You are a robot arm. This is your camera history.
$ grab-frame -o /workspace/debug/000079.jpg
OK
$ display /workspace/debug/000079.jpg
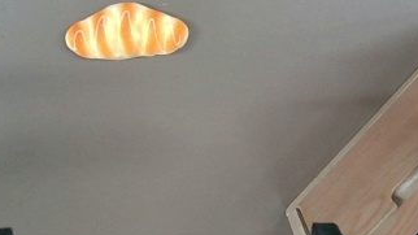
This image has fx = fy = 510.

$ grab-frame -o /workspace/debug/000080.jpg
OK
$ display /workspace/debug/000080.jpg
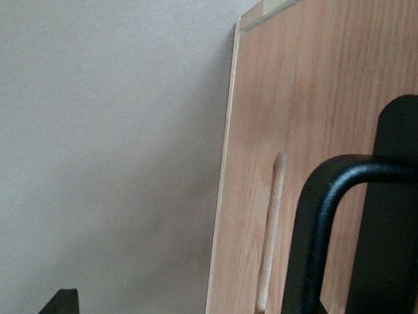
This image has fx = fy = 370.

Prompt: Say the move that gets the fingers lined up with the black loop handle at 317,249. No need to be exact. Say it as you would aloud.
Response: right by four centimetres, up by three centimetres

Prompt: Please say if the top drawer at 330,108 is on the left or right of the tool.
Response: right

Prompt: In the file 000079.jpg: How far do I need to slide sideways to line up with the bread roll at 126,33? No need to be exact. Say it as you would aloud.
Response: left by six centimetres

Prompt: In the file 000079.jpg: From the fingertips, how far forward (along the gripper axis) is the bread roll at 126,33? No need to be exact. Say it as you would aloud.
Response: thirty-eight centimetres

